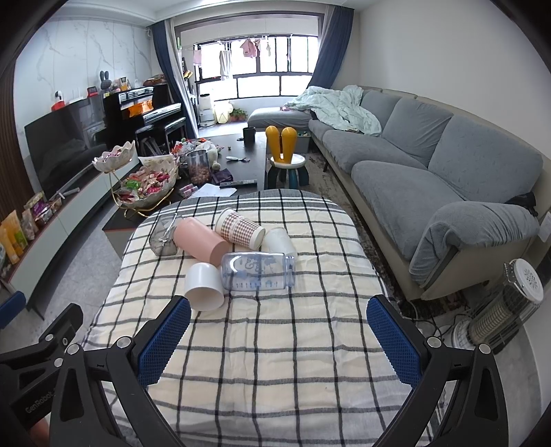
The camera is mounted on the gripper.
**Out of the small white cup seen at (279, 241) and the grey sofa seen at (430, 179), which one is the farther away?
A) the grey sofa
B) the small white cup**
A

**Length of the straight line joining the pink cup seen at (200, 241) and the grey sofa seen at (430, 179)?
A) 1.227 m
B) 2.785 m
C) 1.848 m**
A

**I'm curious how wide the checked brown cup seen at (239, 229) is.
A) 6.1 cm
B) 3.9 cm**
A

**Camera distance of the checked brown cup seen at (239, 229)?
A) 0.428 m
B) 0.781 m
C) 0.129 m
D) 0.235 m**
A

